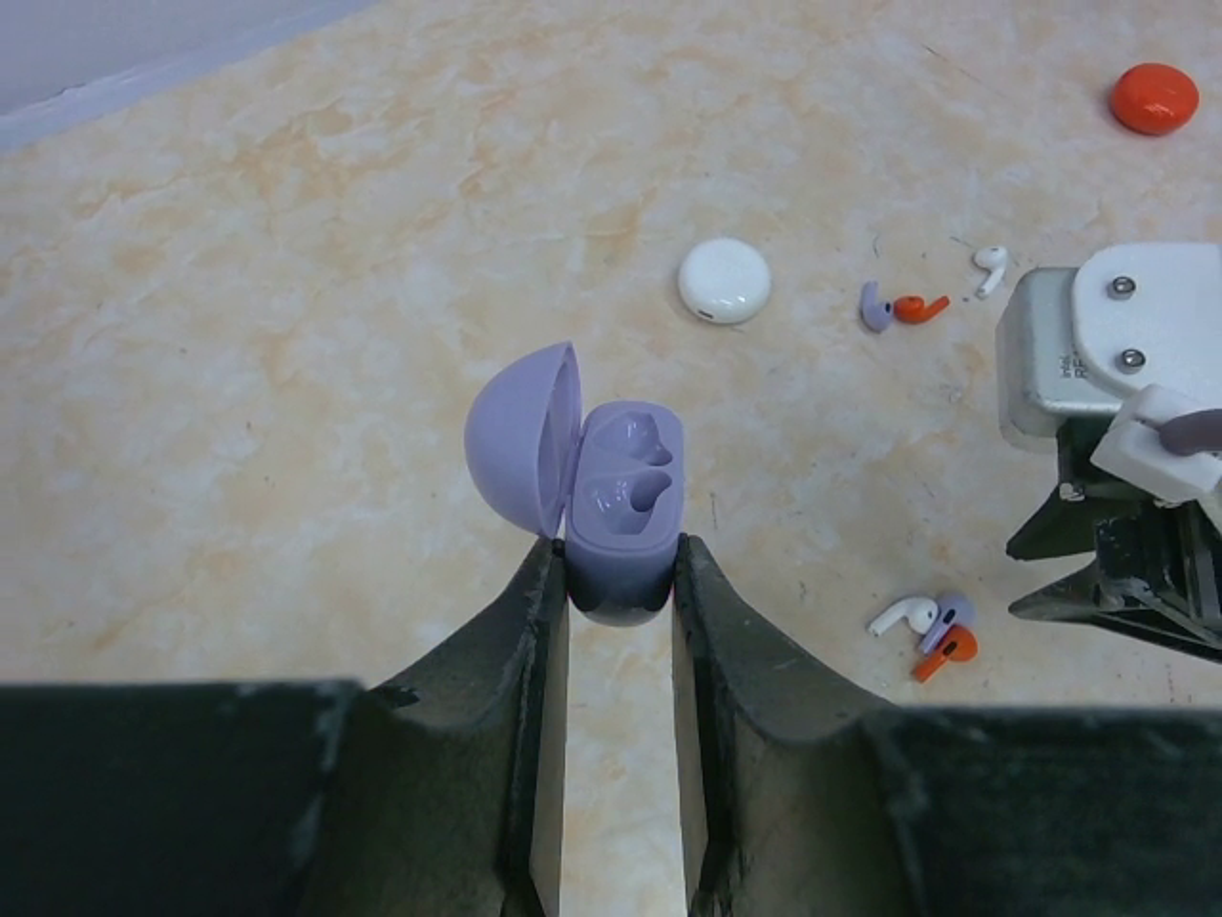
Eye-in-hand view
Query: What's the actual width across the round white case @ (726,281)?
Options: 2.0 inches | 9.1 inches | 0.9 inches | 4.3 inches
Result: 2.0 inches
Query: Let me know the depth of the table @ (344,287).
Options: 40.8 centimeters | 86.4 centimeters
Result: 40.8 centimeters
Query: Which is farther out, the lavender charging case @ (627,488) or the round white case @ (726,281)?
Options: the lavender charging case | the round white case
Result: the round white case
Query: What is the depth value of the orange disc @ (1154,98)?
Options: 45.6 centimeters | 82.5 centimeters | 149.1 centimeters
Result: 45.6 centimeters
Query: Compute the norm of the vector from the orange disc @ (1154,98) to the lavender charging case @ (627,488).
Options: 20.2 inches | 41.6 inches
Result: 20.2 inches
